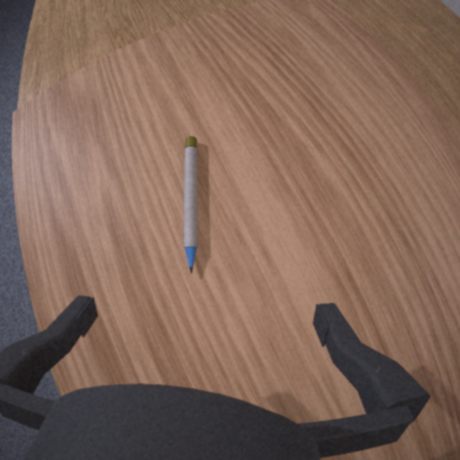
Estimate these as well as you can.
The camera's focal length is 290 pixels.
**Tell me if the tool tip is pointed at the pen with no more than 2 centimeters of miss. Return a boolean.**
false

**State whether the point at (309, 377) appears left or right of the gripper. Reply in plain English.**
Hmm, right.

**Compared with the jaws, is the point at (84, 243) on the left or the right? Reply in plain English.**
The point at (84, 243)? left.

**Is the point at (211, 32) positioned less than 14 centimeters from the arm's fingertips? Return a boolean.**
false

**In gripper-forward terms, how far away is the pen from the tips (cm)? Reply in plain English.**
About 8.9 centimeters, forward only.

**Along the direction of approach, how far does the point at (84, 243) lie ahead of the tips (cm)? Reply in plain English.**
Around 8.5 centimeters forward.

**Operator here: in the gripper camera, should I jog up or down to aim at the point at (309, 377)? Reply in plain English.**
Down, in the image.

